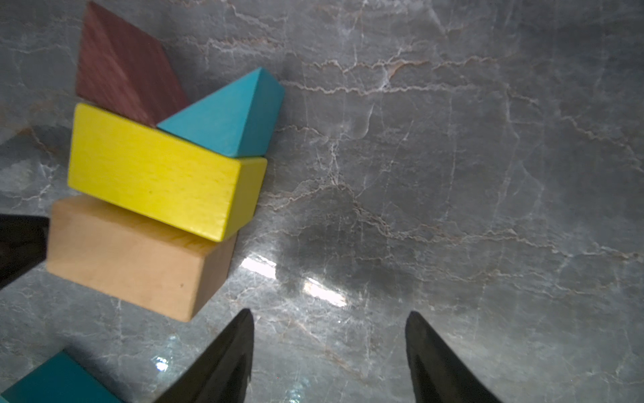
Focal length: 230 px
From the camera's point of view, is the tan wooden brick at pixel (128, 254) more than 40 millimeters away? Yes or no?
yes
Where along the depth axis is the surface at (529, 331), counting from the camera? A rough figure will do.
113 millimeters
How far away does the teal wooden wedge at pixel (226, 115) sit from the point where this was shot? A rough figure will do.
75 millimeters
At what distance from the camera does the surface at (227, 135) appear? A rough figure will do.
76 millimeters
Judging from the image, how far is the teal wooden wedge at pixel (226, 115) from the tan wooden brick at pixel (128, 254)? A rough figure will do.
62 millimeters
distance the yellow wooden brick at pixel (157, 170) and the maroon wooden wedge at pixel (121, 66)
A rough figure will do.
34 millimeters
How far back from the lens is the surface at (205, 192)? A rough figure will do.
79 millimeters
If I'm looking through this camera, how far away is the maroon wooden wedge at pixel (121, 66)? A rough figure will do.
76 millimeters
